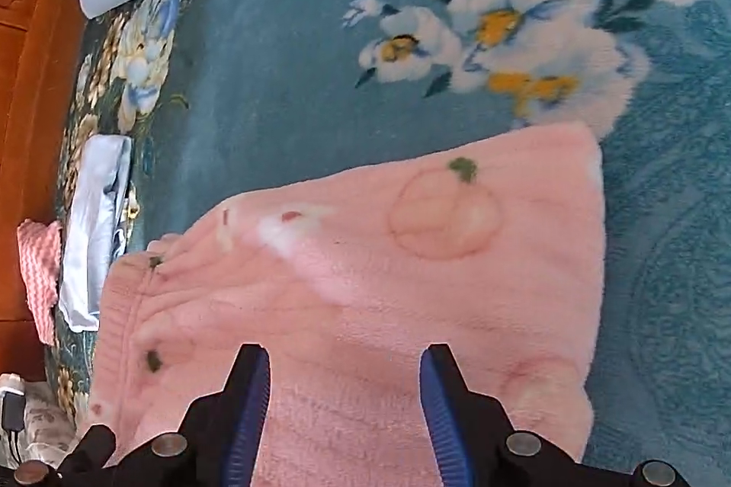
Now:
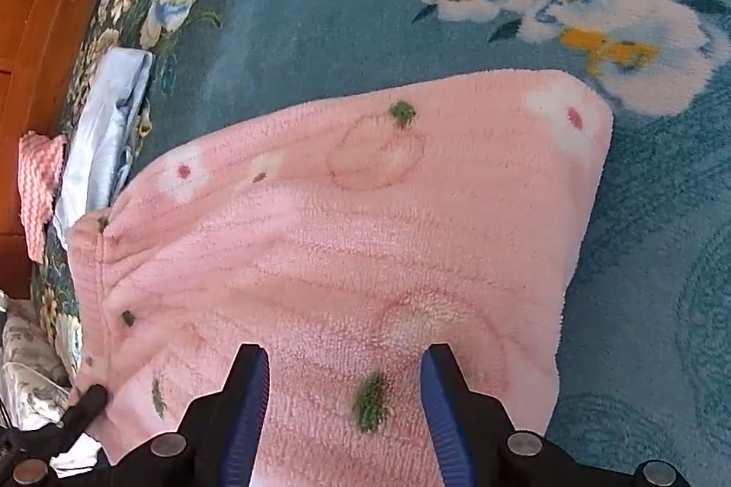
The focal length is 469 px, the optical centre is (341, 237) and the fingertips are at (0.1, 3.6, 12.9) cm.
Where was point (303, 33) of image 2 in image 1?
[262, 110]
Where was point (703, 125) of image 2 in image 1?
[628, 144]
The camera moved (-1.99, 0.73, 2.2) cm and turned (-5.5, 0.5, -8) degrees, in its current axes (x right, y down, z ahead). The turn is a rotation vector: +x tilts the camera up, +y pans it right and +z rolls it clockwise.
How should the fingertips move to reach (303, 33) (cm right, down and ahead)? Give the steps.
In image 1: (262, 110)
Lens distortion: large, but it mostly cancels out here
Corrected for the turn = (262, 110) rotated by (5.5, -0.5, 8) degrees = (277, 50)
Parallax in x = 277 − 303 = -26 px
Pixels from centre = 277 − 341 = -64 px
Depth = (focal length × move right − pixels from centre × move ahead) / parallax = (469 × (-1.99) − (-64) × 2.2) / (-26) = (-933.31 − (-140.8)) / (-26) = -792.51 / (-26) = 30.5 cm
Right of the camera ≈ -2.6 cm
Down from the camera ≈ -14.2 cm
Offset = (right, down, depth) − fingertips = (-2.6, -14.2, 30.5) − (0.1, 3.6, 12.9) = (-2.7, -17.8, 17.6) cm
Between the fingers? no
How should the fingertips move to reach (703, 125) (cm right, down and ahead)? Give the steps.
In image 1: (628, 144)
Lens distortion: too large to triangulate
Estimated depth ≈ 13.9 cm
Right of the camera ≈ 14.2 cm
Down from the camera ≈ -4.4 cm
Offset = (right, down, depth) − fingertips = (14.2, -4.4, 13.9) − (0.1, 3.6, 12.9) = (14.1, -8.0, 1.0) cm
Between the fingers? no
